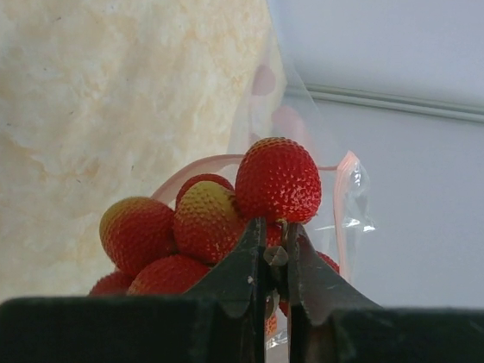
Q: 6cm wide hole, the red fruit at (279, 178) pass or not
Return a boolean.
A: true
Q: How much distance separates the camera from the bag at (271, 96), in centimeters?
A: 79.7cm
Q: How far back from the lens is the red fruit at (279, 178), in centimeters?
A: 15.0cm
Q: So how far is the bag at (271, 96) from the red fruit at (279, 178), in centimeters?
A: 67.2cm
